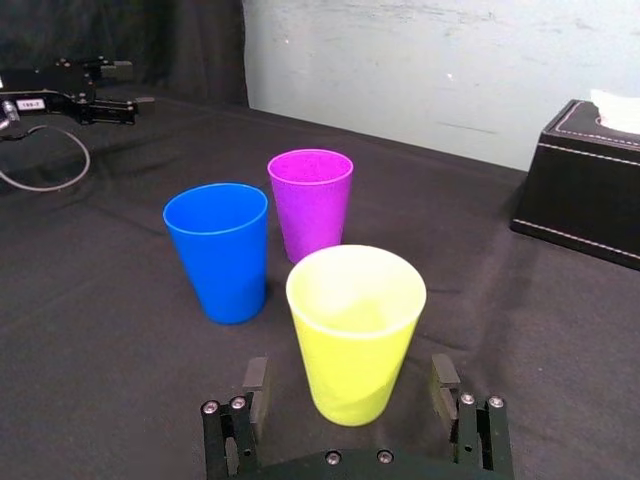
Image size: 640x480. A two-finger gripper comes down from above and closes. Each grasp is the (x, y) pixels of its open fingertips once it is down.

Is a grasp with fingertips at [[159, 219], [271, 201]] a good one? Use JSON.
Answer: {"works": false, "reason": "misses"}

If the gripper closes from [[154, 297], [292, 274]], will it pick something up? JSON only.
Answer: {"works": false, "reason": "slips"}

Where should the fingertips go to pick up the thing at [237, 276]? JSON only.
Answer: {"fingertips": [[156, 256], [286, 235]]}

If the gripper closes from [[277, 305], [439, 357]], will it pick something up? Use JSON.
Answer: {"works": true}

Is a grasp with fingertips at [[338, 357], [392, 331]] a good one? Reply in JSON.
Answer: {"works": false, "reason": "too_narrow"}

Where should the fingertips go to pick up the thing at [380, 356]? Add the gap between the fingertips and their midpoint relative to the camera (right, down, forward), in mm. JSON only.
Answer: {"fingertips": [[269, 322], [440, 336]], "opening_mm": 85, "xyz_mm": [14, 42, 196]}

